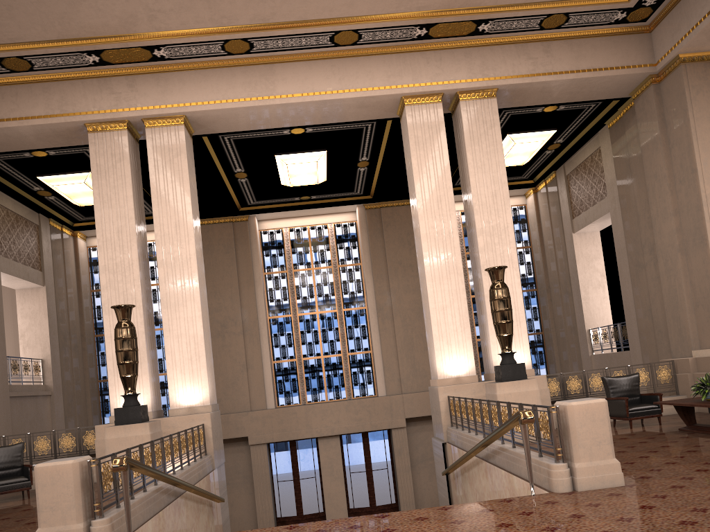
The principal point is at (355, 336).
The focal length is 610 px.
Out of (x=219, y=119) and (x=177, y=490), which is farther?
(x=219, y=119)

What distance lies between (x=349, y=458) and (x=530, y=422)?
12470 mm

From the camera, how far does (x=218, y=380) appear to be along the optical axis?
17.4 m

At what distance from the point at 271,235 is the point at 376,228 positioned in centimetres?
320

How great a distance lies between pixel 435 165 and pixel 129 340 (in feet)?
20.3

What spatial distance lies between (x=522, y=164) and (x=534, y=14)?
541 cm

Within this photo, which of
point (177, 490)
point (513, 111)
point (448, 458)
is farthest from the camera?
point (513, 111)

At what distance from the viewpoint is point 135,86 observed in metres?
10.9

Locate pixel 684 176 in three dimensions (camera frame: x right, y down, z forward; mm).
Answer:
(6011, -2903, 11137)

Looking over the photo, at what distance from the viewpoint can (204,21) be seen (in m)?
9.97

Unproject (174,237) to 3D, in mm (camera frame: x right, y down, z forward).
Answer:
(-3231, -1769, 10927)

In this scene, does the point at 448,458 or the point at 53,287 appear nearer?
the point at 448,458

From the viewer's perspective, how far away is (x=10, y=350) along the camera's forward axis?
58.6 feet

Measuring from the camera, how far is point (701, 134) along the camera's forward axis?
1079 cm

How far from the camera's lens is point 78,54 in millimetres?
10337

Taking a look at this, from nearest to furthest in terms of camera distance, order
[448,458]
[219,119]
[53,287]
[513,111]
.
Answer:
1. [448,458]
2. [219,119]
3. [513,111]
4. [53,287]

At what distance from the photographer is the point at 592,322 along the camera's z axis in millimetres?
16059

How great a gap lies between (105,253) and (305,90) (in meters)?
4.65

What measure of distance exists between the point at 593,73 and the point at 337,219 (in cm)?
883

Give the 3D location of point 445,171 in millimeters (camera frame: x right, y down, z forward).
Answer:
(1668, -3037, 11260)

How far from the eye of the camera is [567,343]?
17236mm

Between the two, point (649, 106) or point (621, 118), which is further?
point (621, 118)

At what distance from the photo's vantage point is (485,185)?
11.3 metres
